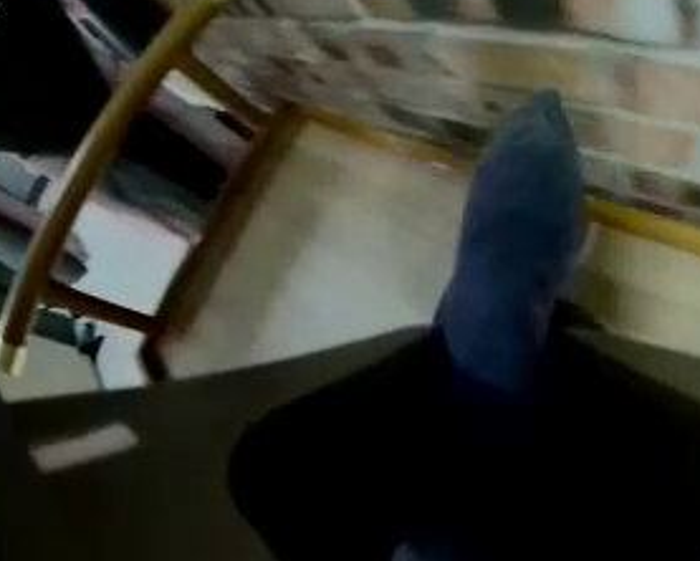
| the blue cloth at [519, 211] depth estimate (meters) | 0.09 |
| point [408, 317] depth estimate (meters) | 0.23 |
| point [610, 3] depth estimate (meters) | 0.10 |
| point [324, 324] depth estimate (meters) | 0.28 |
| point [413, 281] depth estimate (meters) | 0.24 |
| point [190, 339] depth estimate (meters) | 0.38 |
